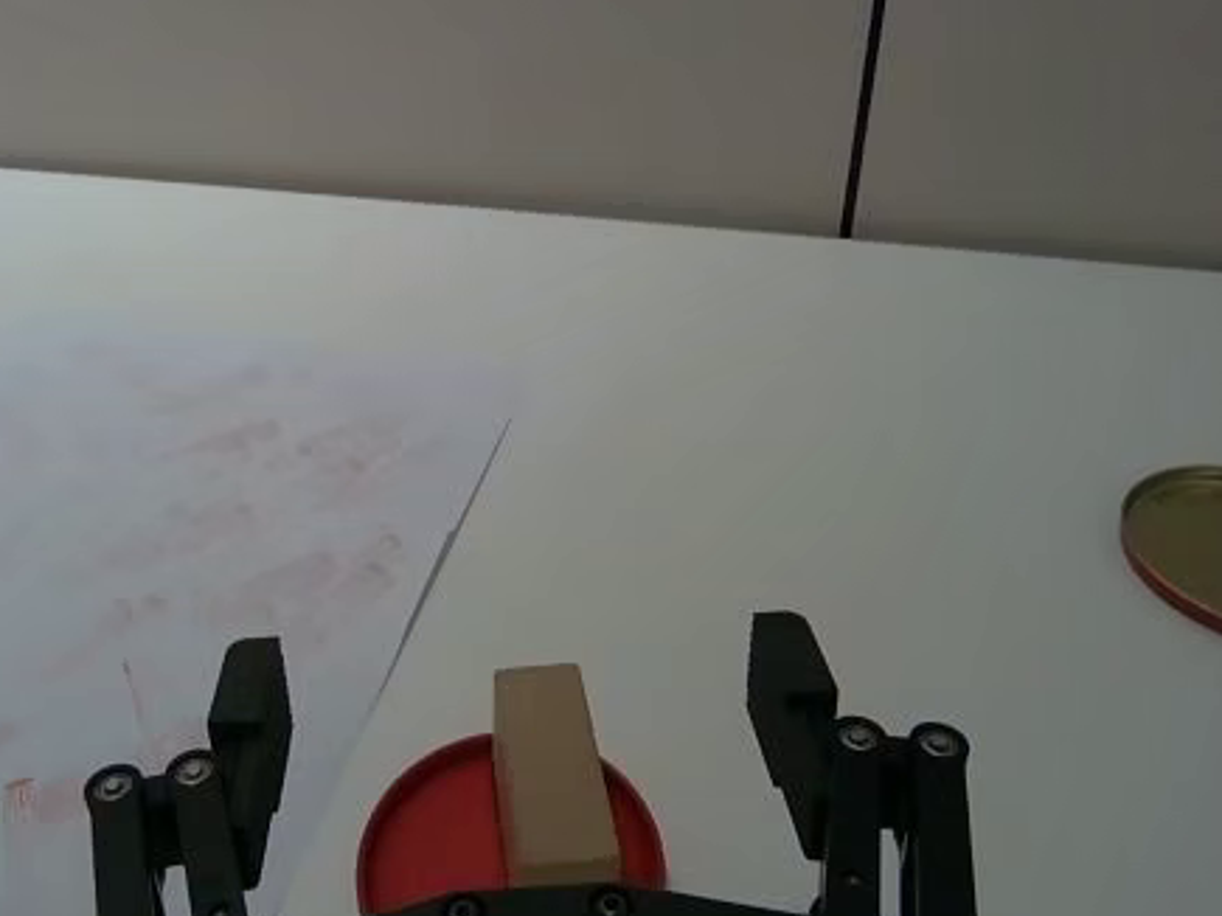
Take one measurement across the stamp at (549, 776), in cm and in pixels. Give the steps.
Real size ≈ 2.1 cm
Endpoints: (497, 784), (603, 768)
Size in pixels = √((603 - 497)² + (784 - 768)²) = 107 px
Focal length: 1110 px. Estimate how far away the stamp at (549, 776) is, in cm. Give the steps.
Distance = focal length × real size / size in pixels = 1110 × 2.1 / 107 = 21.8 cm
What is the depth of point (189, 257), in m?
0.457
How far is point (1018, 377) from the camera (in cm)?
36.4
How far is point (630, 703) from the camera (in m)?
0.273
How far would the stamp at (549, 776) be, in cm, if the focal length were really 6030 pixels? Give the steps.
Distance = focal length × real size / size in pixels = 6030 × 2.1 / 107 = 118.3 cm
